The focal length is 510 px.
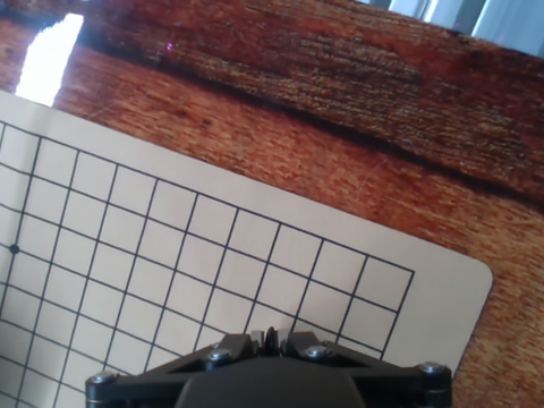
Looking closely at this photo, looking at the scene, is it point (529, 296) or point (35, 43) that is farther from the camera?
point (35, 43)

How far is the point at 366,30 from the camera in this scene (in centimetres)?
24.5

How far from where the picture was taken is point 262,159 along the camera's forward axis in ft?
0.865

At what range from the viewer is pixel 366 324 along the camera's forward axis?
0.263 metres

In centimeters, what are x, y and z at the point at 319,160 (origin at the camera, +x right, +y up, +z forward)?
(2.4, 2.2, 25.8)

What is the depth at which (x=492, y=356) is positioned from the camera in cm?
25.3

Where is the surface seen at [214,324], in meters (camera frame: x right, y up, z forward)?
(-0.031, -0.066, 0.280)

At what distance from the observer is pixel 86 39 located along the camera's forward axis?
0.899 feet

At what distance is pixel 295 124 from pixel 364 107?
1.38 inches

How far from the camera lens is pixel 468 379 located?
0.843 ft

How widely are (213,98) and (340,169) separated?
75 millimetres

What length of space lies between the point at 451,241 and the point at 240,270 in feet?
0.355

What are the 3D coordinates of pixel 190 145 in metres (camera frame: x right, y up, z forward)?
(-0.043, 0.031, 0.270)

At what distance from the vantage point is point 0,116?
289mm

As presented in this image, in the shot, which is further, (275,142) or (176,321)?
(176,321)

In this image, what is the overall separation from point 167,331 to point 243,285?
0.052 meters

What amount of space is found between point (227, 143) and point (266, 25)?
0.062 meters

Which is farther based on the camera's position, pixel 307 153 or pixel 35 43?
pixel 35 43

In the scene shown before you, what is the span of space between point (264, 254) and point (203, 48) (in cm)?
11.1

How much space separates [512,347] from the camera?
0.822ft

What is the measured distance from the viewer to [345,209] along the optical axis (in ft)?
0.846
